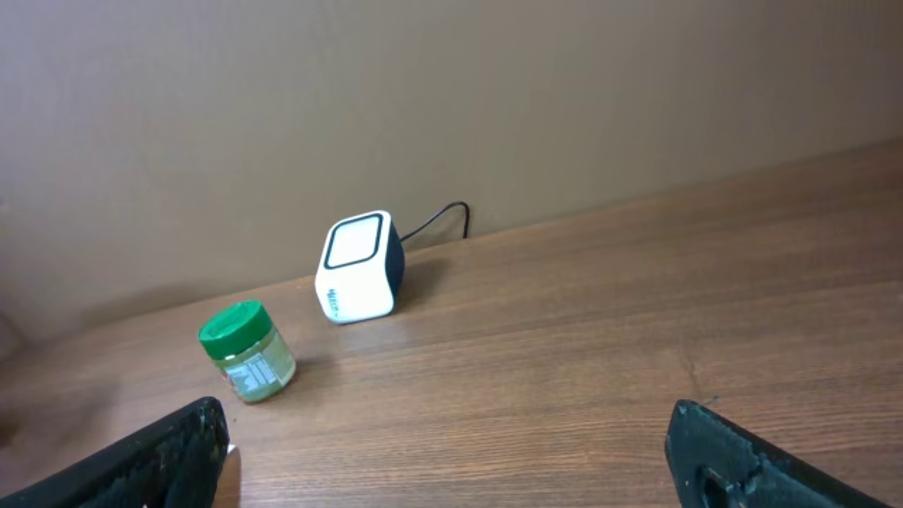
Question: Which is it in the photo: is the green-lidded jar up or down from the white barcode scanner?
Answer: down

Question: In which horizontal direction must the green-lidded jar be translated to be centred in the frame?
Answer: right

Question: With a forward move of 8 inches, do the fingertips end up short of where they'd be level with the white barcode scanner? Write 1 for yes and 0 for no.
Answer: 1

